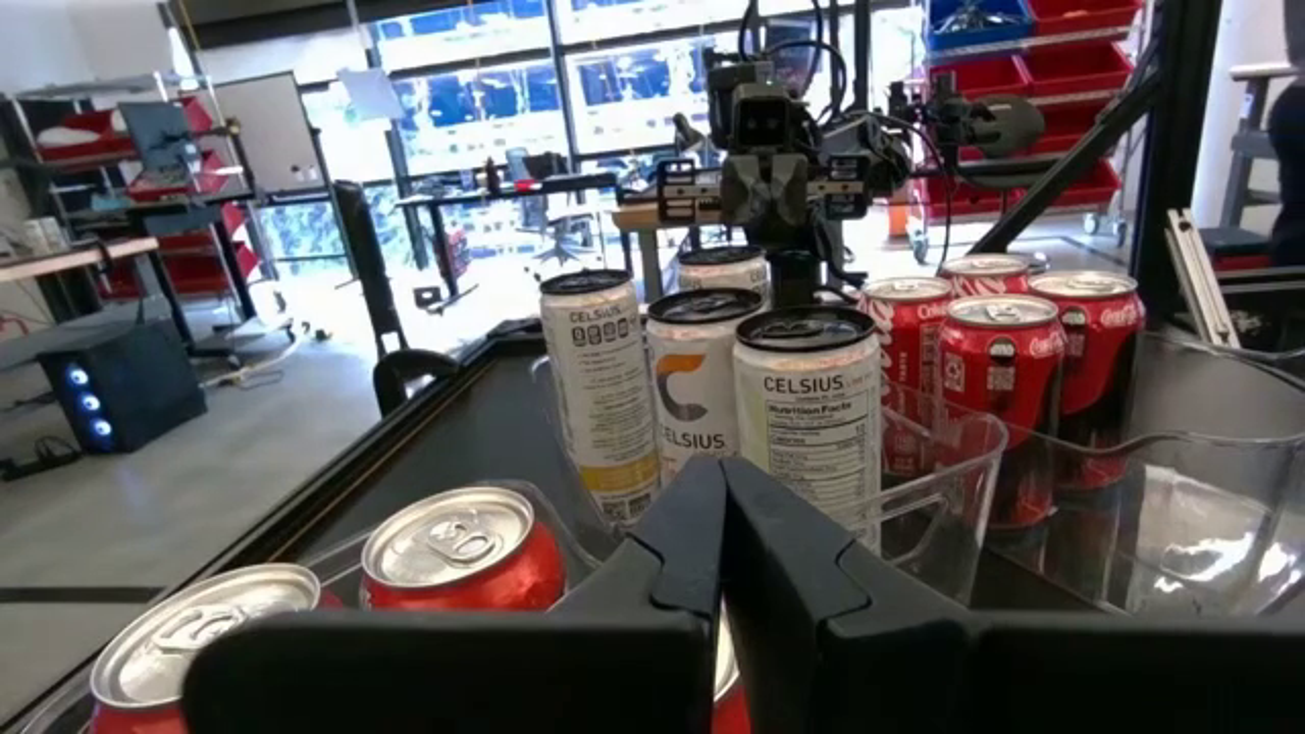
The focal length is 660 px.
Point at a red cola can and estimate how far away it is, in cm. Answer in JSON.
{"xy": [1004, 337], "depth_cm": 35.4}
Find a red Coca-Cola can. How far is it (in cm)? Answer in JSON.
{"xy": [463, 553], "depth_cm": 23.0}
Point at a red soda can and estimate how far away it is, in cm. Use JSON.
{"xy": [143, 663], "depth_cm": 18.5}
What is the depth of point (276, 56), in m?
3.948
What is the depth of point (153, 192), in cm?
328.3
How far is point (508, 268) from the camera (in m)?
4.178
